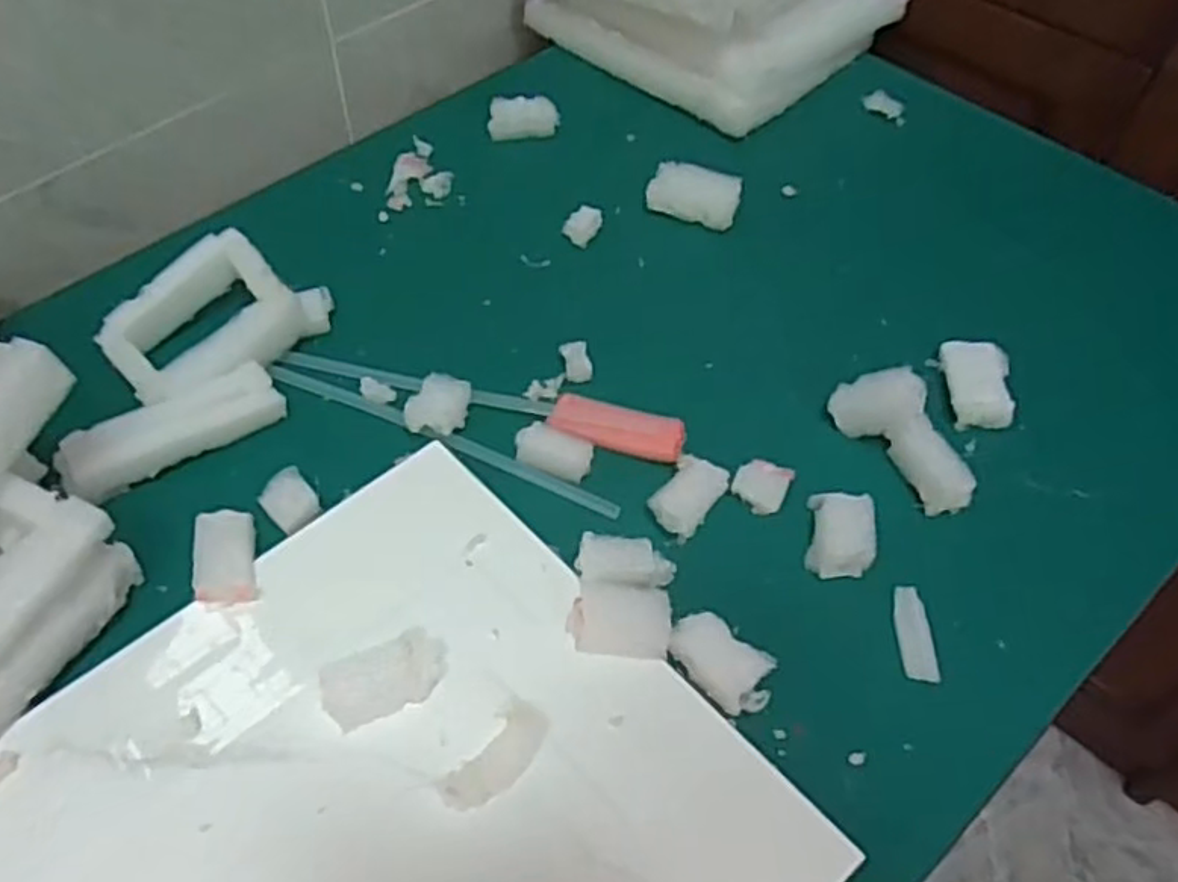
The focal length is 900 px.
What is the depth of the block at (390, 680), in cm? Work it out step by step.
Endpoints: (322, 706), (445, 652)
True span ≈ 6.3 cm
Span in pixels = √((445 - 322)² + (706 - 652)²) = 134 px
Depth = focal length × true span / span in pixels = 900 × 6.3 / 134 = 42.3 cm
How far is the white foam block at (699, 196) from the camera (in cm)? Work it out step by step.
Endpoints: (648, 181), (737, 209)
True span ≈ 6.5 cm
Span in pixels = √((737 - 648)² + (209 - 181)²) = 93 px
Depth = focal length × true span / span in pixels = 900 × 6.5 / 93 = 62.9 cm
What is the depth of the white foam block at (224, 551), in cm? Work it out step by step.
Endpoints: (224, 509), (224, 604)
True span ≈ 5.0 cm
Span in pixels = 604 - 509 = 95 px
Depth = focal length × true span / span in pixels = 900 × 5.0 / 95 = 47.4 cm
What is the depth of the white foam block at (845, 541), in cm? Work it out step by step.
Endpoints: (840, 492), (840, 578)
True span ≈ 4.5 cm
Span in pixels = 578 - 492 = 86 px
Depth = focal length × true span / span in pixels = 900 × 4.5 / 86 = 47.1 cm
